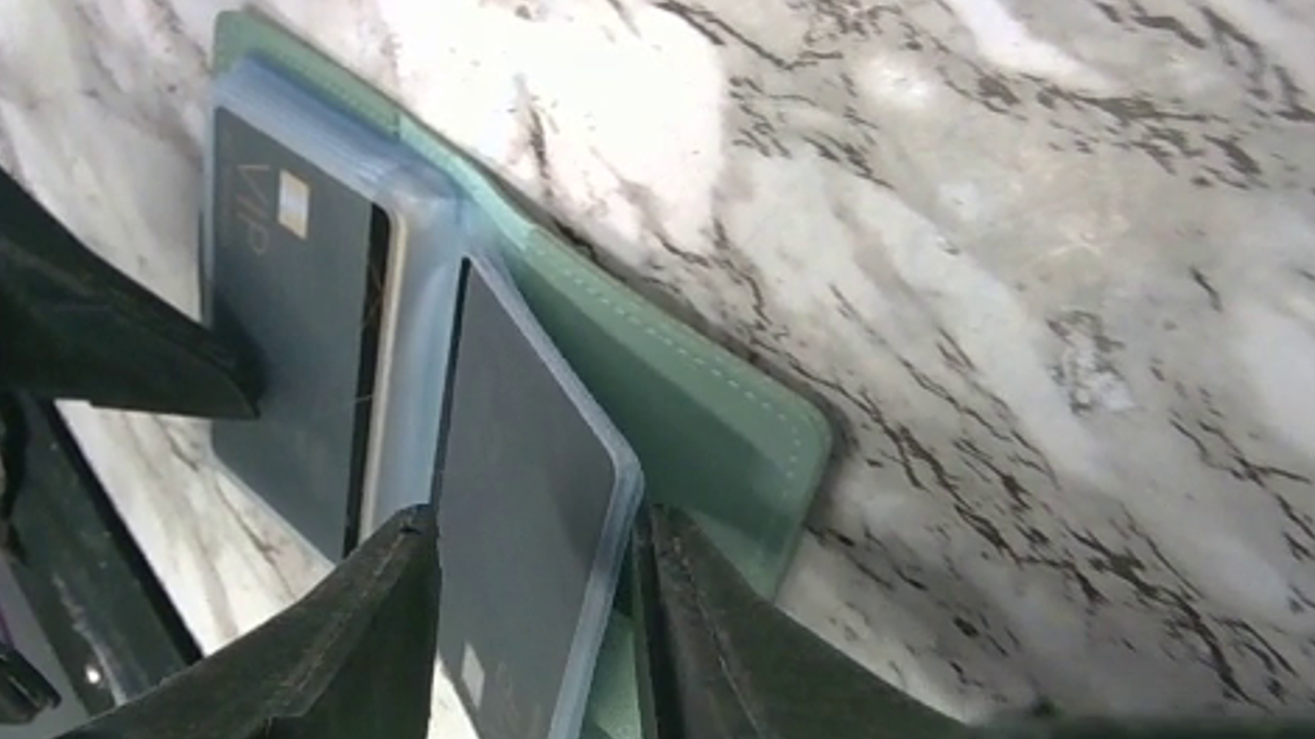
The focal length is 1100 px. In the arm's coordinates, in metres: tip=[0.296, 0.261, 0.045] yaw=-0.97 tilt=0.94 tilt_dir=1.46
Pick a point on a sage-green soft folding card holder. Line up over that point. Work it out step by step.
Sage-green soft folding card holder: pixel (731, 449)
Going straight down, the gripper lands at: (597, 508)
Gap right in the image: about 0.010 m
Gap up in the image: about 0.007 m
Image right, in the arm's axes = (cos(yaw), sin(yaw)) = (cos(-0.97), sin(-0.97)) = (0.565, -0.825)
Image up, in the arm's axes = (-sin(yaw), cos(yaw)) = (0.825, 0.565)
Move = gap right * image right + gap up * image up = 0.010 * (0.565, -0.825) + 0.007 * (0.825, 0.565) = (0.011, -0.004) m
Goal = tip + move = (0.296, 0.261) + (0.011, -0.004) = (0.307, 0.257) m
Distance to move = sqrt(0.011^2 + (-0.004)^2) = 0.012 m
Lined up to begin with (within 0.02 m)? 0.012 < 0.02, so yes
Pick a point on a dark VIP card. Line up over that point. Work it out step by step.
Dark VIP card: pixel (303, 247)
Going straight down, the gripper lands at: (597, 508)
Gap right in the image: about -0.079 m
Gap up in the image: about 0.028 m
Image right, in the arm's axes = (cos(yaw), sin(yaw)) = (cos(-0.97), sin(-0.97)) = (0.565, -0.825)
Image up, in the arm's axes = (-sin(yaw), cos(yaw)) = (0.825, 0.565)
Move = gap right * image right + gap up * image up = -0.079 * (0.565, -0.825) + 0.028 * (0.825, 0.565) = (-0.022, 0.081) m
Goal = tip + move = (0.296, 0.261) + (-0.022, 0.081) = (0.274, 0.342) m
Distance to move = sqrt((-0.022)^2 + 0.081^2) = 0.084 m
Lined up to begin with (within 0.02 m)? 0.084 >= 0.02, so no
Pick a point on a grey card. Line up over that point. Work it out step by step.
Grey card: pixel (538, 480)
Going straight down, the gripper lands at: (597, 508)
Gap right in the image: about -0.017 m
Gap up in the image: about -0.002 m
Image right, in the arm's axes = (cos(yaw), sin(yaw)) = (cos(-0.97), sin(-0.97)) = (0.565, -0.825)
Image up, in the arm's axes = (-sin(yaw), cos(yaw)) = (0.825, 0.565)
Move = gap right * image right + gap up * image up = -0.017 * (0.565, -0.825) + (-0.002) * (0.825, 0.565) = (-0.011, 0.013) m
Goal = tip + move = (0.296, 0.261) + (-0.011, 0.013) = (0.285, 0.274) m
Distance to move = sqrt((-0.011)^2 + 0.013^2) = 0.017 m
Lined up to begin with (within 0.02 m)? 0.017 < 0.02, so yes
